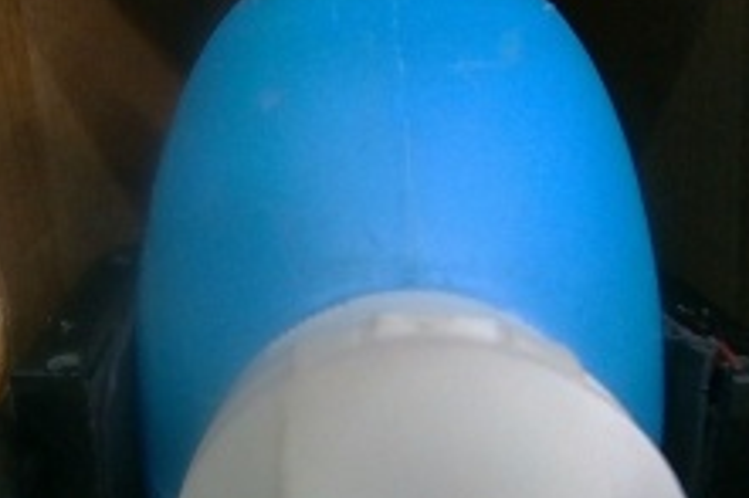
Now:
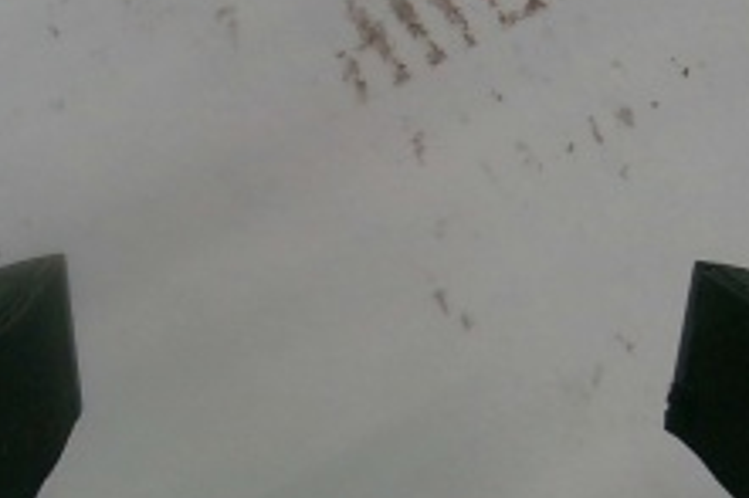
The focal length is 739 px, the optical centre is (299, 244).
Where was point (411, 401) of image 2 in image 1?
out of view
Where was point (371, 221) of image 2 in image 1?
out of view
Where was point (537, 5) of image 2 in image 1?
out of view
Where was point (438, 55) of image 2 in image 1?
out of view
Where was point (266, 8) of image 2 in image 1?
out of view
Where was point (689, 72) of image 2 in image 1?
out of view
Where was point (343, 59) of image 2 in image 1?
out of view
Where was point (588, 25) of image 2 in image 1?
out of view
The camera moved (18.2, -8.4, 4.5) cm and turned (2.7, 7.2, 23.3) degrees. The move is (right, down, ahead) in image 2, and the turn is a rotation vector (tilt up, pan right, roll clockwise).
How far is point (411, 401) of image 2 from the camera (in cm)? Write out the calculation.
In image 1: out of view, so can't triangulate
Estimated depth ≈ 21.6 cm
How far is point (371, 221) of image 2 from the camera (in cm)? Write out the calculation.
In image 1: out of view, so can't triangulate
Estimated depth ≈ 20.9 cm
